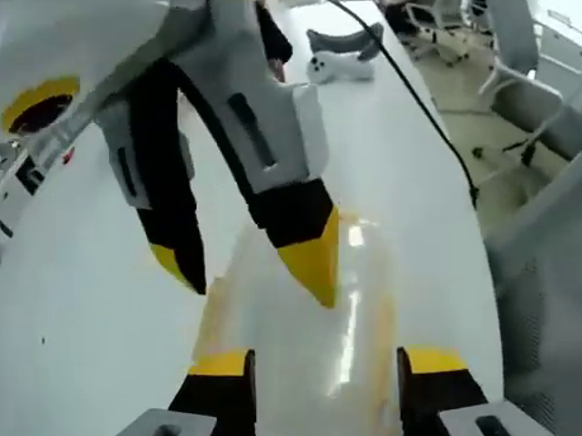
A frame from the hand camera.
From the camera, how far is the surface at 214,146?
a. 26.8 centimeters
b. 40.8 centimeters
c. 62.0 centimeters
b
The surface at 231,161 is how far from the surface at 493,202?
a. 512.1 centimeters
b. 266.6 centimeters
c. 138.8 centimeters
c
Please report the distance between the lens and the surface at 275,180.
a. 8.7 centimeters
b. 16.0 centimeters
a
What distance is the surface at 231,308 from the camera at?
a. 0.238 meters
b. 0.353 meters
a
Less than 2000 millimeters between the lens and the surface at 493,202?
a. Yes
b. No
a
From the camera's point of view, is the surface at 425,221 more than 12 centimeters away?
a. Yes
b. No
a
